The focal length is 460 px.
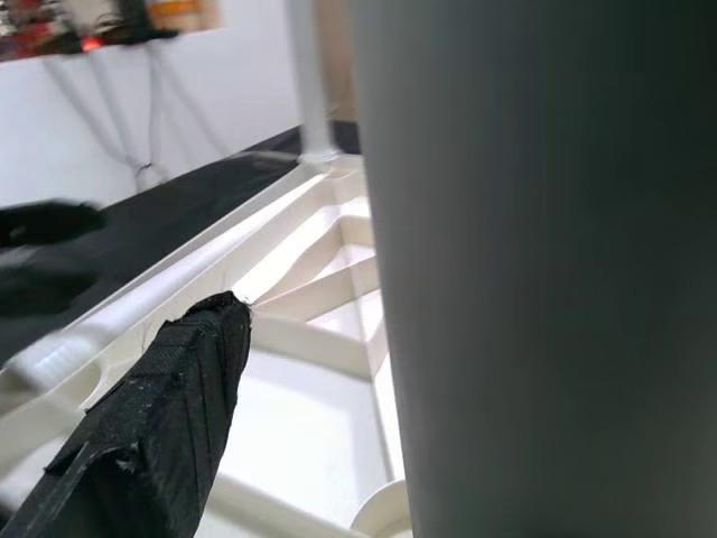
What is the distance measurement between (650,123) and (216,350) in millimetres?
75

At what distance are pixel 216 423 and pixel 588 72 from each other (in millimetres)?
78

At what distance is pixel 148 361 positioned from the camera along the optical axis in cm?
7.5

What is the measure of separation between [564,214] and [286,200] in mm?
483

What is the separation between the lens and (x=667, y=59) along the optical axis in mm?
47

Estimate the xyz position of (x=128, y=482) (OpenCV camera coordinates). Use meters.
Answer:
(-0.031, 0.030, 0.061)

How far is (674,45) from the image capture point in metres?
0.046

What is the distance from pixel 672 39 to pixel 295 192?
1.676ft

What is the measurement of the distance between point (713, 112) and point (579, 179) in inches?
0.56

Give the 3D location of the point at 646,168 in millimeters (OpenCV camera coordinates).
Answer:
(34, -11, 53)

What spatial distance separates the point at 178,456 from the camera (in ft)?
0.224

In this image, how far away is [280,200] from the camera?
52.3 centimetres

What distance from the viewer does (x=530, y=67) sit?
0.255 feet

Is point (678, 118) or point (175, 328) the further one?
point (175, 328)

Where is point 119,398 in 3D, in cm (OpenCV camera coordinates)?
(-3.6, 2.0, 6.7)

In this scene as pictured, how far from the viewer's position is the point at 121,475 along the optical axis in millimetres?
60

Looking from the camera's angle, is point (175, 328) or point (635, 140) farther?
point (175, 328)

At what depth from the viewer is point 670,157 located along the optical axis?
51 millimetres

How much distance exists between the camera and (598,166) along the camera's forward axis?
5.5cm

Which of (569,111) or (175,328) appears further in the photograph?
(175,328)

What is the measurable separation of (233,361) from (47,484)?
38mm
